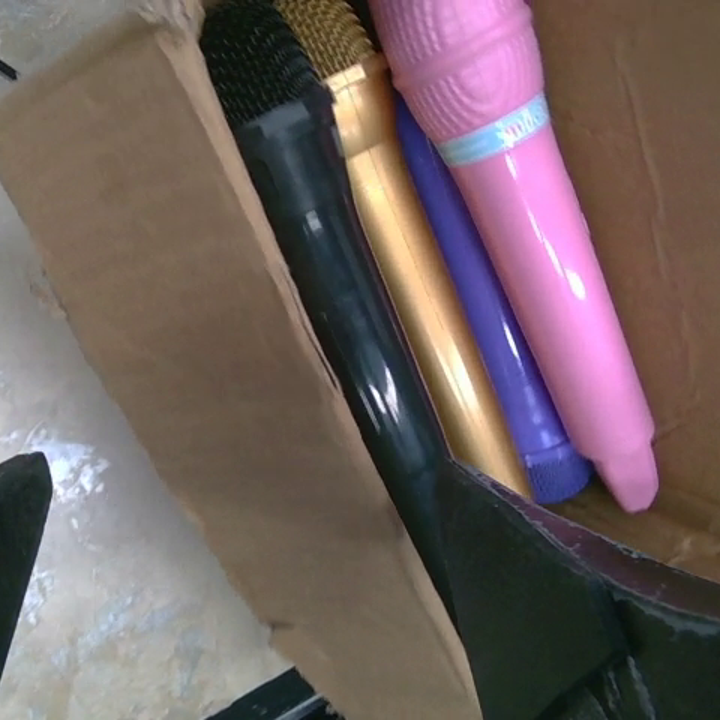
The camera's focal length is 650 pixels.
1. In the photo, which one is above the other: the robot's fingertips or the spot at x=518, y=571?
The robot's fingertips.
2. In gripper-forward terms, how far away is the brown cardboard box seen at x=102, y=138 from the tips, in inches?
1.7 inches forward.
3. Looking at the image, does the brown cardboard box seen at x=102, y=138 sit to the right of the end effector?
nope
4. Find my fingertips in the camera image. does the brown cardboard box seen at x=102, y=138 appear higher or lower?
Higher.
